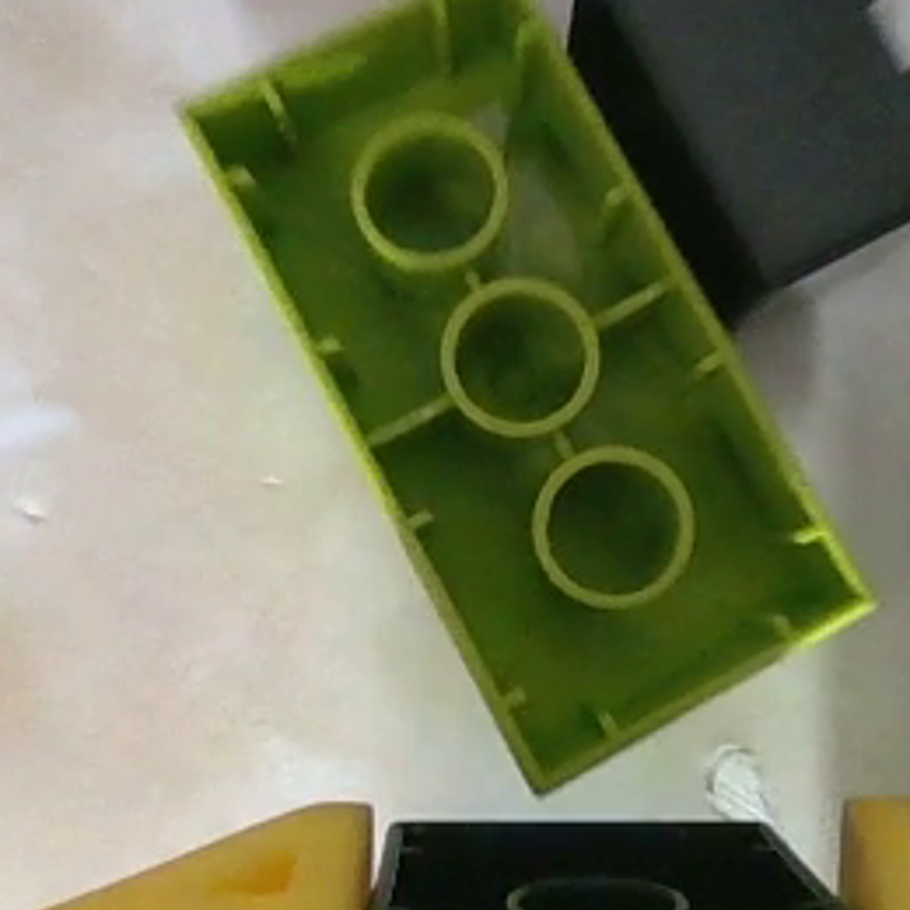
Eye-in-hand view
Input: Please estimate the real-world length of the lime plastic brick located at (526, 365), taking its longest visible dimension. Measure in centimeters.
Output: 6.3 centimetres
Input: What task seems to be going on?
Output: The gripper seems to be handling toy building bricks, perhaps to sort or stack them.
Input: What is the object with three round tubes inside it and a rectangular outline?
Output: It is a green plastic toy building brick lying with its hollow underside up.
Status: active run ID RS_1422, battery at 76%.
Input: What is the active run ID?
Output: RS_1422
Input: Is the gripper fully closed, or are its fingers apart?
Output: The gripper's fingers are apart, with a black object between them.
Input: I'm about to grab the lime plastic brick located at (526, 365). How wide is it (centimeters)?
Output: 3.1 centimetres
